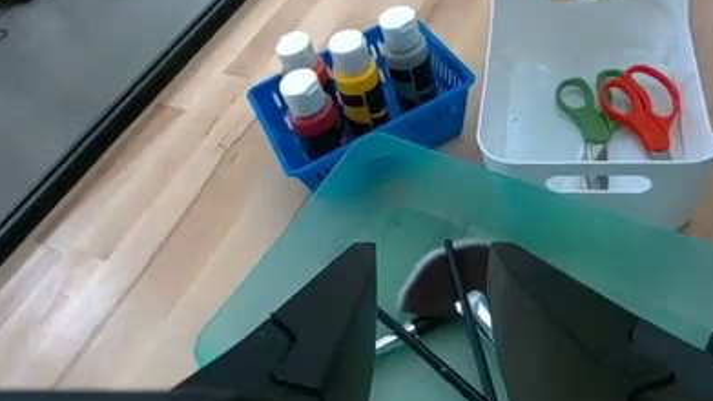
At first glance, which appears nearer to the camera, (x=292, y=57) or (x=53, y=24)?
(x=292, y=57)

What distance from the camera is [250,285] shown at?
0.366 metres

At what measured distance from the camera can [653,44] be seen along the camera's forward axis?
0.436m

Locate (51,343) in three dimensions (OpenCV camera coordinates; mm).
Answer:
(-225, 105, 452)

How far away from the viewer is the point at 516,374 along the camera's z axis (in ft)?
0.297

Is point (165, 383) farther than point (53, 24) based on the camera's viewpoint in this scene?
No

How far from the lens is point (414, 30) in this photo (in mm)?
414

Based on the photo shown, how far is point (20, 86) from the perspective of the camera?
2.378 metres

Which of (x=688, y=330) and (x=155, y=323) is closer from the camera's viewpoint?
(x=688, y=330)

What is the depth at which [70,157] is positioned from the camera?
55.7 cm

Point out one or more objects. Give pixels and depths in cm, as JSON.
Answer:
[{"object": "white plastic bin", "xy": [600, 185], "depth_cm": 34.6}]

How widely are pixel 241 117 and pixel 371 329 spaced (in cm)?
48.0

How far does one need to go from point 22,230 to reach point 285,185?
240 millimetres

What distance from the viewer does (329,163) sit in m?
0.412

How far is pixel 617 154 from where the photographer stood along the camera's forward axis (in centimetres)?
40.5

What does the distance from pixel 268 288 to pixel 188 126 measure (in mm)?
244

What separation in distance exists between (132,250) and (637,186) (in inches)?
14.89

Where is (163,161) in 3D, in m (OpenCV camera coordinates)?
(-0.175, -0.036, 0.542)
